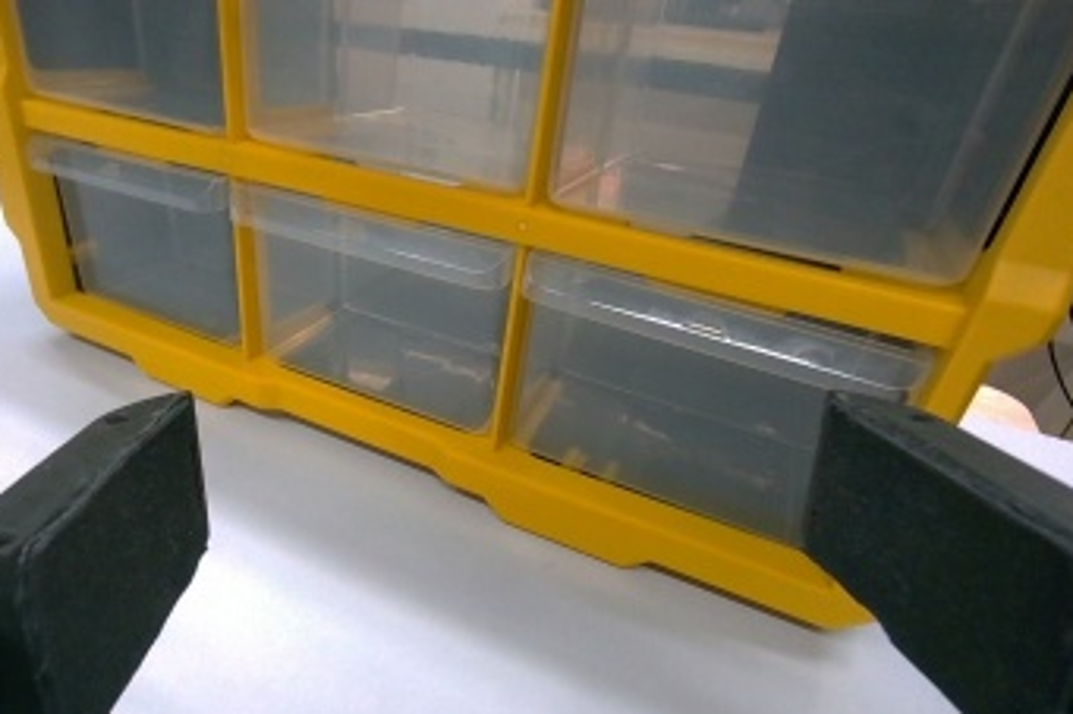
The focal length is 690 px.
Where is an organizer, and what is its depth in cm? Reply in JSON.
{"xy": [533, 237], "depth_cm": 21.5}
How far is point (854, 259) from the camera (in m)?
0.181
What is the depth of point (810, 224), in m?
0.184
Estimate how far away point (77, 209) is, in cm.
32.7
